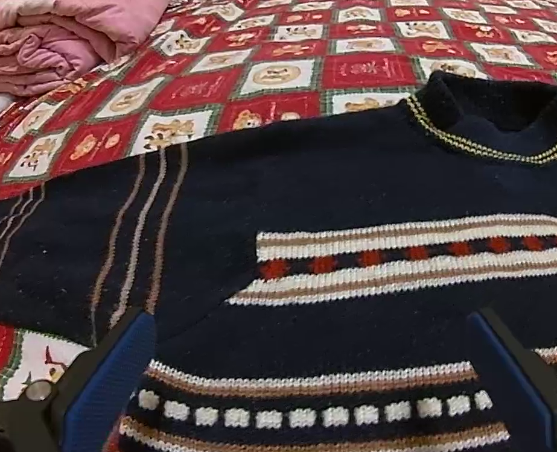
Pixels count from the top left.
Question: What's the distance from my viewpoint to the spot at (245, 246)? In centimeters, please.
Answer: 20.6cm

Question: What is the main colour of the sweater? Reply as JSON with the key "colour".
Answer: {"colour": "dark navy"}

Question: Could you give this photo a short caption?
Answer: Knitted sweater laid out on a patterned bedspread

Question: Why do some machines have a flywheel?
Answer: A flywheel stores rotational energy and helps keep a machine's speed steady.

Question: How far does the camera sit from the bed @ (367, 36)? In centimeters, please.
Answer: 45.1cm

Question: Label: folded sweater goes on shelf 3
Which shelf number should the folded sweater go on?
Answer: The folded sweater should go on shelf 3.

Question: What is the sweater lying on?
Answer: It is lying on a bedspread with a checked pattern of teddy bears.

